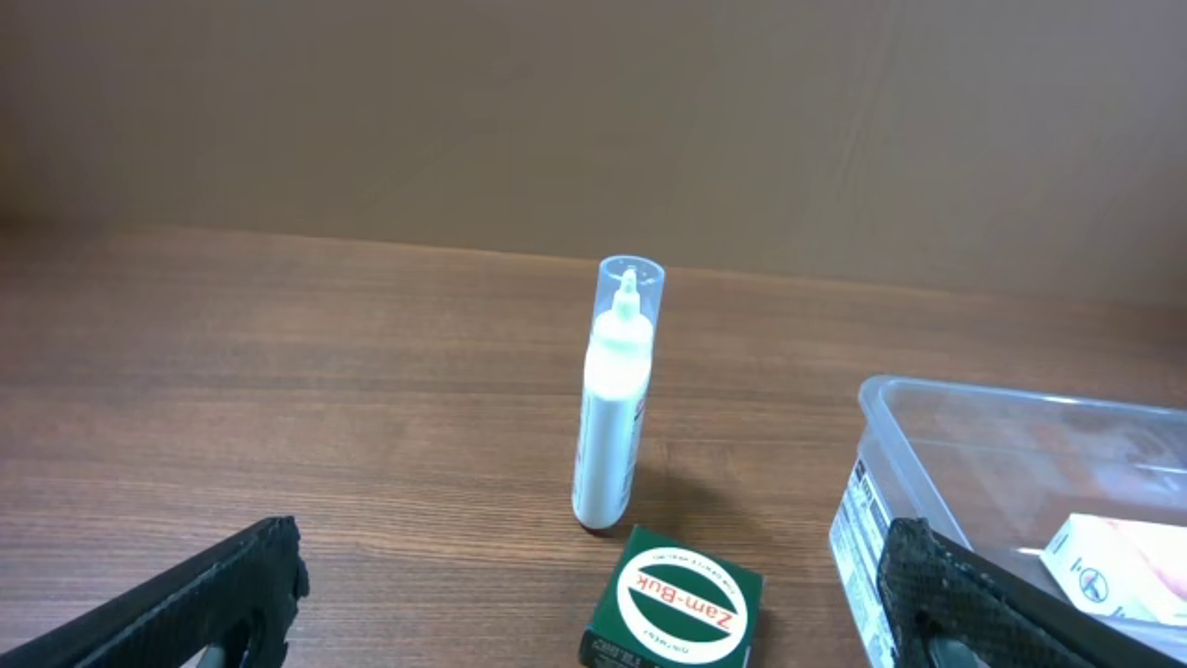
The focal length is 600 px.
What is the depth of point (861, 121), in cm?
56.7
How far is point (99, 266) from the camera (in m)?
0.515
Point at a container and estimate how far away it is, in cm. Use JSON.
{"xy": [991, 461], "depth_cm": 30.8}
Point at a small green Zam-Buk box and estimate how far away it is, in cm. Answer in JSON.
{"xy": [677, 609], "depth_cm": 25.4}
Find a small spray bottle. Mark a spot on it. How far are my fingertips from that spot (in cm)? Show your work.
Where the fingertips would meet: pixel (588, 549), depth ≈ 9.5 cm
Small spray bottle: pixel (616, 353), depth ≈ 27.2 cm
Forward = object depth - fingertip depth = 27.2 - 9.5 = 17.7 cm
Right of the fingertips ≈ 1.1 cm
Down from the fingertips ≈ -2.6 cm
Total distance = √(forward² + right² + down²) = √(17.7² + 1.1² + (-2.6)²) = 17.9 cm
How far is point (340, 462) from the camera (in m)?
0.343
